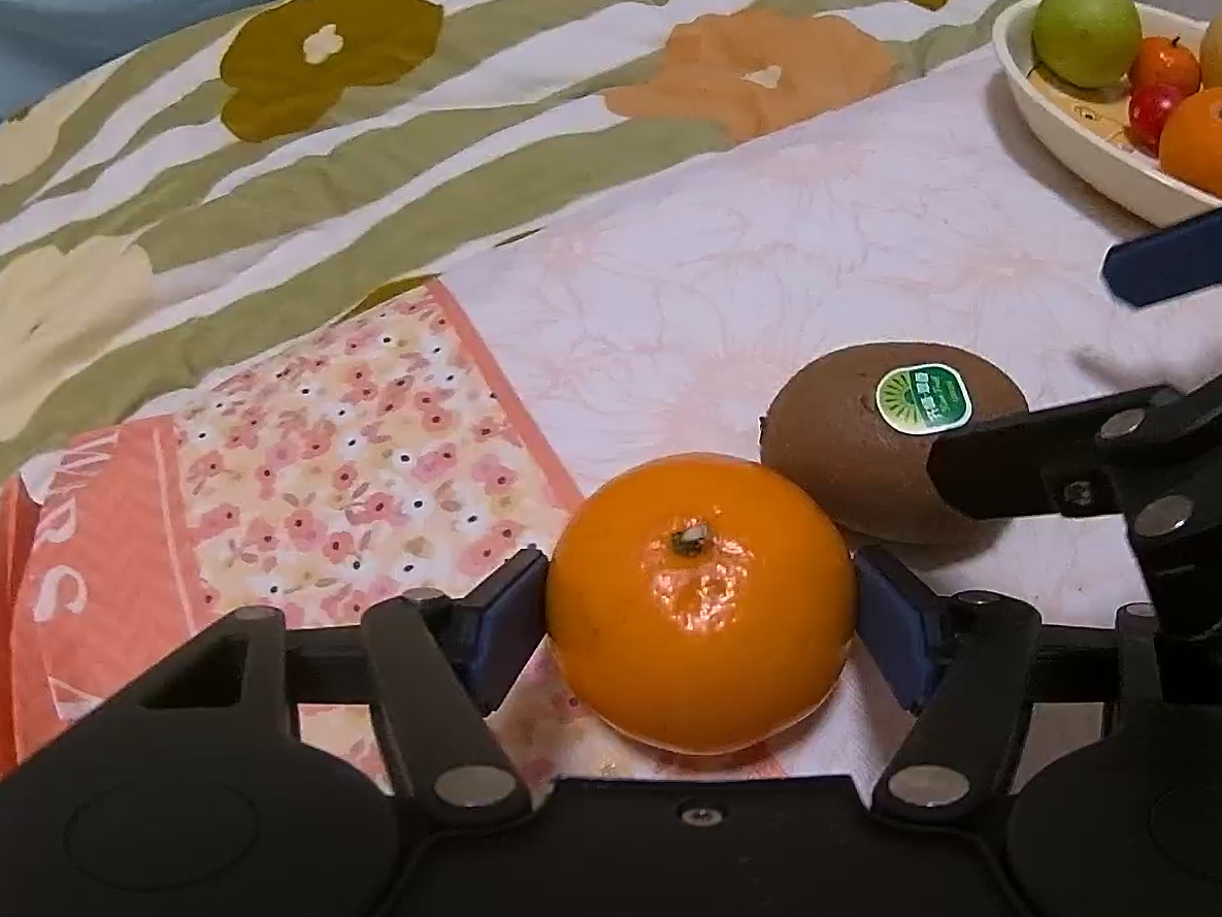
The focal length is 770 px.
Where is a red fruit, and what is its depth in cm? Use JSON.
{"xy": [1148, 104], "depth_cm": 27.4}
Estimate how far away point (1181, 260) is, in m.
0.17
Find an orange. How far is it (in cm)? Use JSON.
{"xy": [701, 584], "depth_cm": 12.6}
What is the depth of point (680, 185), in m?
0.28
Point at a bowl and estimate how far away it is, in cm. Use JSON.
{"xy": [1079, 128], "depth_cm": 24.3}
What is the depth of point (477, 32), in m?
0.68
